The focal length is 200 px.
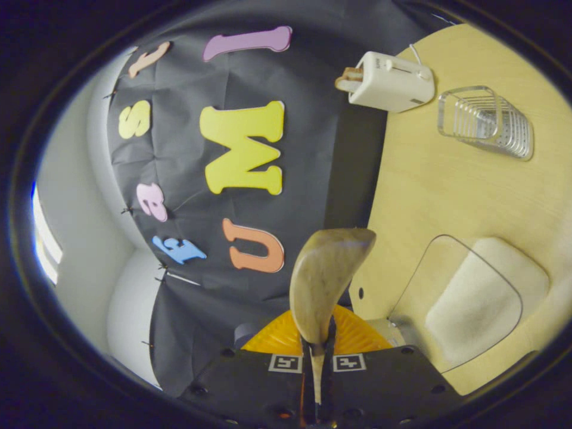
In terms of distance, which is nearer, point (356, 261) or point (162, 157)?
point (356, 261)

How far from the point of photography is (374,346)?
0.070 meters

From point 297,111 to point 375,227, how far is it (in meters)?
0.515

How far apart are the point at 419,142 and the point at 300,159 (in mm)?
368

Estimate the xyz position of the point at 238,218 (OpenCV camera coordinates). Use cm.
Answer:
(-19.4, 1.4, 79.1)

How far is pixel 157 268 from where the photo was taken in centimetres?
117.6

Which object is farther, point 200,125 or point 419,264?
point 200,125

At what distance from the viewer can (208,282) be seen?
3.456 ft

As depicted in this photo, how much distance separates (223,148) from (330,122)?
36.1cm

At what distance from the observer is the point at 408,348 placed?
5.6 centimetres

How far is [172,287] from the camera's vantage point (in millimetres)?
1094

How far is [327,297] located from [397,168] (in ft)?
1.821

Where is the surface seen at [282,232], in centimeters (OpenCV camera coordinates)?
(-1.3, 8.1, 79.2)

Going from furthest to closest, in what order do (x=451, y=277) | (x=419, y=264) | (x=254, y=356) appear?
(x=419, y=264) → (x=451, y=277) → (x=254, y=356)

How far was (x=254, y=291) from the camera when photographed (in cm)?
102.5

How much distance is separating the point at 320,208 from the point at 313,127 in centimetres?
32.4

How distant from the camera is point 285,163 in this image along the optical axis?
0.633 metres

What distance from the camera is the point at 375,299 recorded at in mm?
569

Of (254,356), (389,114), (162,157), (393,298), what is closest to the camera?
(254,356)

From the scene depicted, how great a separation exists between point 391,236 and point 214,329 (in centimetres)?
115.7

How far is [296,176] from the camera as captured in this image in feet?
2.140

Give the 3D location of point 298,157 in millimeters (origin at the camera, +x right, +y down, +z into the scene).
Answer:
(37, -213, 614)
